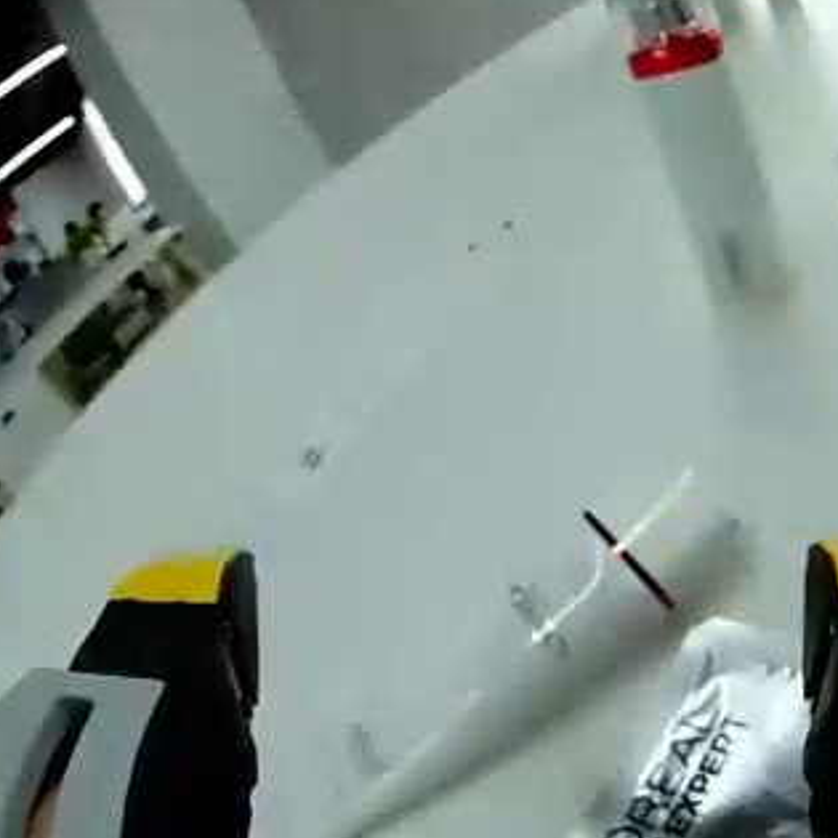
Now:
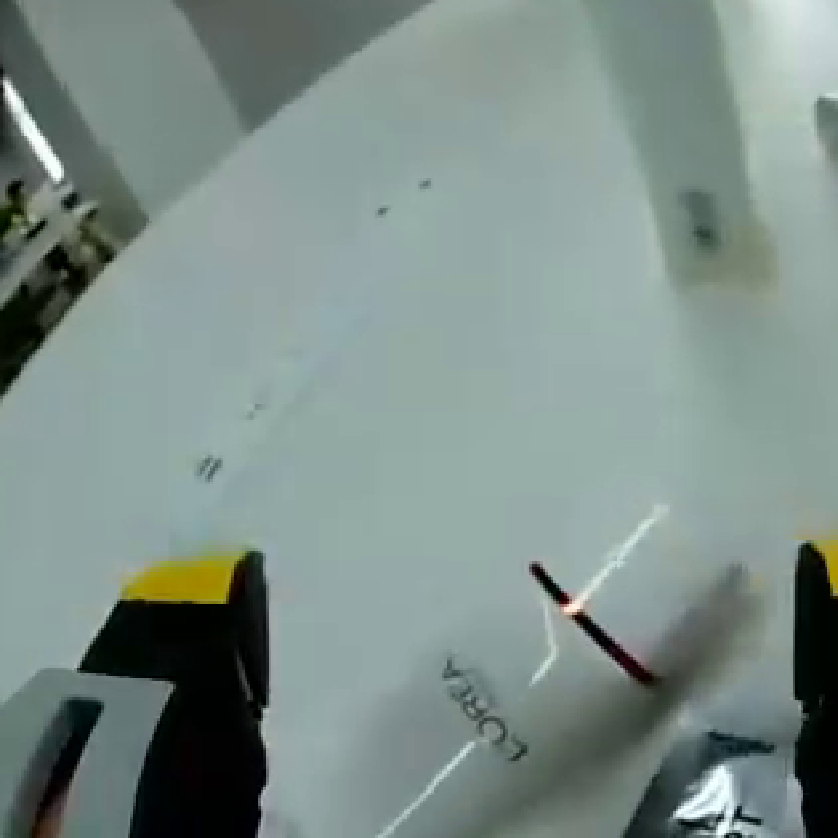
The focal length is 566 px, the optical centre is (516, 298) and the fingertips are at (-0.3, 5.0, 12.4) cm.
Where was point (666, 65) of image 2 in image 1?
[703, 134]
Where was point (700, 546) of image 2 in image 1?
[715, 505]
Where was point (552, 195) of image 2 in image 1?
[614, 238]
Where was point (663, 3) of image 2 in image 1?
[699, 91]
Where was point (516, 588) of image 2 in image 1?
[569, 538]
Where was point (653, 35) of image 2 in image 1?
[691, 115]
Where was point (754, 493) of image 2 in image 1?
[765, 485]
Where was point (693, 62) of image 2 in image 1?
[724, 130]
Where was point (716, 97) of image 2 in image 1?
[744, 160]
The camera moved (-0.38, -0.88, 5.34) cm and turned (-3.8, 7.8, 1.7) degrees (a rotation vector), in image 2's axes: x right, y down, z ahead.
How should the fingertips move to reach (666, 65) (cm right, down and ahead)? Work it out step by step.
Same point in image 1: (703, 134)
Lens distortion: large, but it mostly cancels out here
With the camera's turn undone = (703, 134) rotated by (3.8, -7.8, -1.7) degrees = (618, 95)
Disparity in x = 618 - 666 = -48 px
Pixels from centre = 618 - 516 = 102 px
Depth = (focal length * move right - pixels from centre * move ahead) / disparity = (566 * (-0.38) - 102 * 5.34) / (-48) = (-215.08 - 544.68) / (-48) = -759.76 / (-48) = 15.8 cm
Right of the camera ≈ 4.6 cm
Down from the camera ≈ -7.1 cm
Offset = (right, down, depth) - fingertips = (4.6, -7.1, 15.8) - (-0.3, 5.0, 12.4) = (4.9, -12.1, 3.4) cm
Between the fingers? no
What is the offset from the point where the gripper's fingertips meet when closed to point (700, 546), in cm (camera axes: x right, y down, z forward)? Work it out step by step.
Same point in image 1: (715, 505)
Lens distortion: large, but it mostly cancels out here
With the camera's turn undone = (715, 505) rotated by (3.8, -7.8, -1.7) degrees = (634, 452)
Disparity in y = 452 - 546 = -94 px
Pixels from centre = 452 - 298 = 154 px
Depth = (focal length * move down - pixels from centre * move ahead) / disparity = (566 * (-0.88) - 154 * 5.34) / (-94) = (-498.08 - 822.36) / (-94) = -1320.44 / (-94) = 14.0 cm
Right of the camera ≈ 5.1 cm
Down from the camera ≈ 6.9 cm
Offset = (right, down, depth) - fingertips = (5.1, 6.9, 14.0) - (-0.3, 5.0, 12.4) = (5.4, 1.9, 1.6) cm
Between the fingers? no
